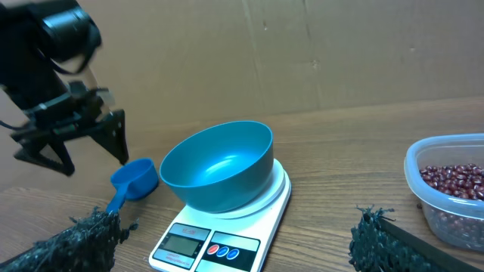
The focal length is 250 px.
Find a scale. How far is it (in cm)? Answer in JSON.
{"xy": [210, 242], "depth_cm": 31.2}
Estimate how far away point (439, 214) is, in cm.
23.0
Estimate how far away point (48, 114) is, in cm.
30.1
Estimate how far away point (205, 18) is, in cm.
63.5
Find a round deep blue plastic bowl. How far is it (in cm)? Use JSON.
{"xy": [215, 167], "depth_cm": 42.3}
